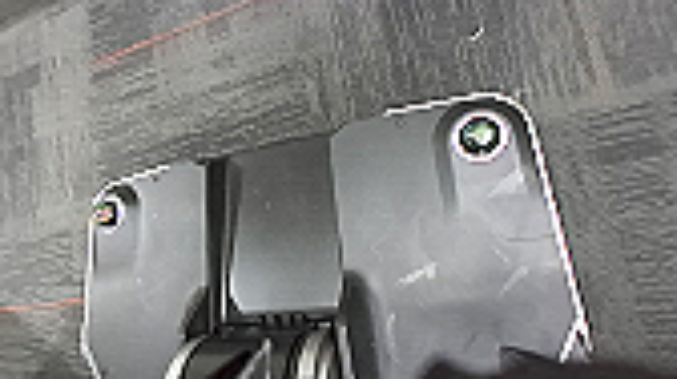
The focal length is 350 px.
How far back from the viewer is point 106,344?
51.0 centimetres

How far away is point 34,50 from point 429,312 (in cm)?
128.9

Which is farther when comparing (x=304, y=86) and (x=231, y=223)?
(x=304, y=86)

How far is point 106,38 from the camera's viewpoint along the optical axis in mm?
933

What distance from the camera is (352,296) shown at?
0.408 m

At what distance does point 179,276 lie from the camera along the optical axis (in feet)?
1.602

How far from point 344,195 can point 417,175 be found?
0.290 feet

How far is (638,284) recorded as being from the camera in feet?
1.802

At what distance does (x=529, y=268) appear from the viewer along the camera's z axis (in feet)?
1.142

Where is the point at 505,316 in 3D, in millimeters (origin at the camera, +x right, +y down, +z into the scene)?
(178, 124, 351)

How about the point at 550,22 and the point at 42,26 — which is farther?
the point at 42,26

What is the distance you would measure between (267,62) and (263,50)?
31 mm

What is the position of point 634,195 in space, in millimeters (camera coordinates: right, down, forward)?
(489, 4, 557)

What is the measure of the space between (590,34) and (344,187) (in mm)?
520

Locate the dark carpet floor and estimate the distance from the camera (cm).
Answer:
[251, 70], 79.0 cm

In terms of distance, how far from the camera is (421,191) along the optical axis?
39.3 centimetres

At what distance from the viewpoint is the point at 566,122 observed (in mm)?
593

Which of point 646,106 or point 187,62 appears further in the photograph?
point 187,62
